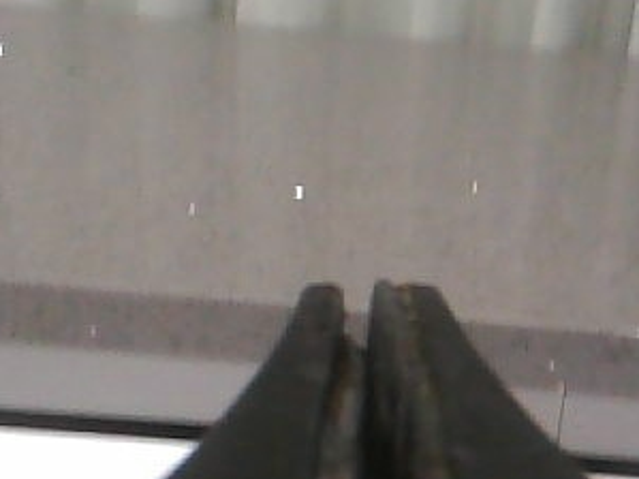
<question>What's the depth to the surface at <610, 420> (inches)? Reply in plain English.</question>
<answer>It's about 23.1in away.</answer>
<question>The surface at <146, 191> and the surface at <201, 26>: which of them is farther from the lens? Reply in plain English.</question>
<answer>It would be the surface at <201, 26>.</answer>
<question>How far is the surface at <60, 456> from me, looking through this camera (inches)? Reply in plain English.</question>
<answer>I'd estimate 23.4in.</answer>
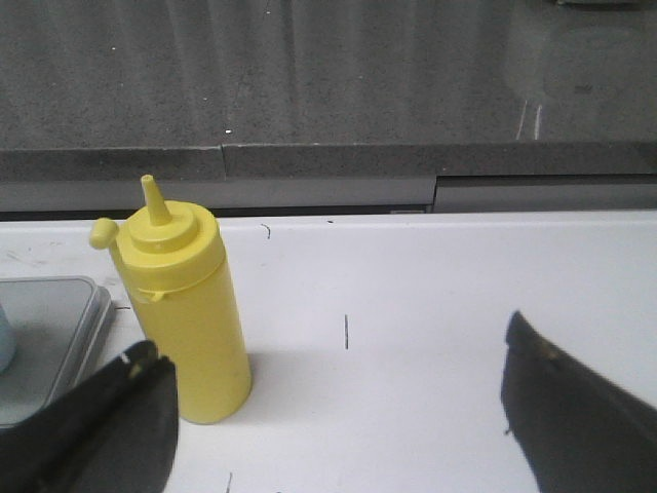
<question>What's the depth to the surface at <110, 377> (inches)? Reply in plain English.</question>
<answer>It's about 3.7in away.</answer>
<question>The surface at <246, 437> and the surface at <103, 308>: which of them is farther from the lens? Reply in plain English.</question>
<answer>It would be the surface at <103, 308>.</answer>
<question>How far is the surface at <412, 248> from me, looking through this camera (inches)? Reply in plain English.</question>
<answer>I'd estimate 20.7in.</answer>
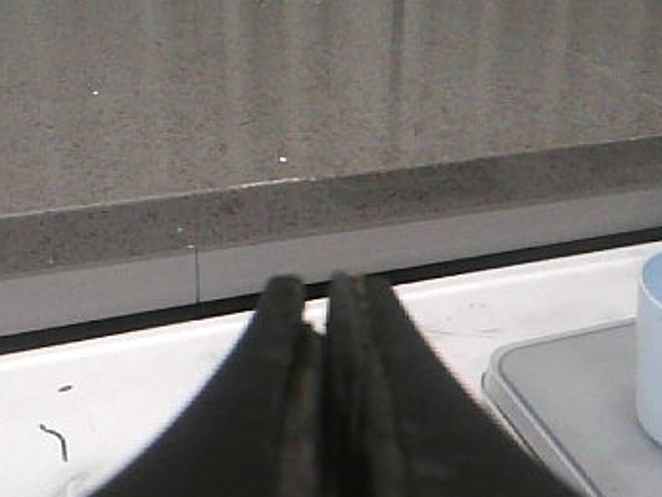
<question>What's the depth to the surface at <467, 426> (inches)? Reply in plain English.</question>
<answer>It's about 3.4in away.</answer>
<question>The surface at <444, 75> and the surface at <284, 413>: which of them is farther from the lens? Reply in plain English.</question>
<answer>It would be the surface at <444, 75>.</answer>
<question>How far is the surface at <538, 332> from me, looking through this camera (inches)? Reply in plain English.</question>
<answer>I'd estimate 24.8in.</answer>
